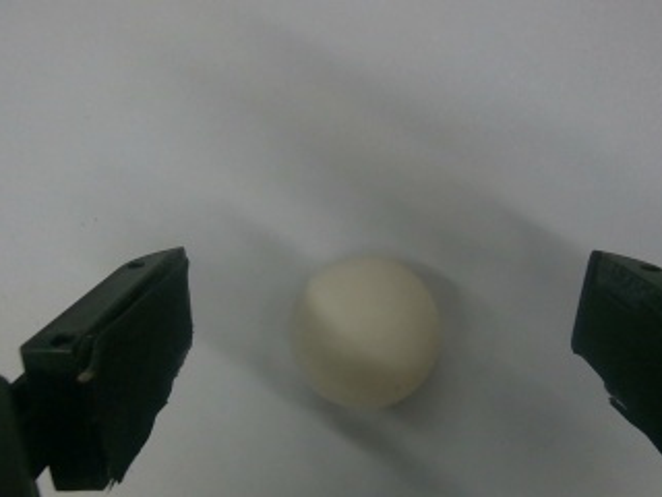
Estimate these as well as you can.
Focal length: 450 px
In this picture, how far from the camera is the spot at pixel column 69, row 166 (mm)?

approximately 154 mm

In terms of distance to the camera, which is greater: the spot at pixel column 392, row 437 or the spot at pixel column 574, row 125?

the spot at pixel column 574, row 125

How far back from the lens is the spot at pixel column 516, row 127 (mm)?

approximately 154 mm

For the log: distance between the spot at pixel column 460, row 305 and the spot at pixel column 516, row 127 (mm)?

approximately 65 mm

